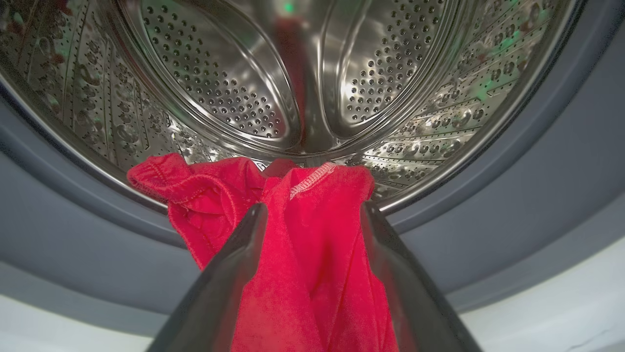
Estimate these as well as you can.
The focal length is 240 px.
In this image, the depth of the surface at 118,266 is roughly 15.0 centimeters.
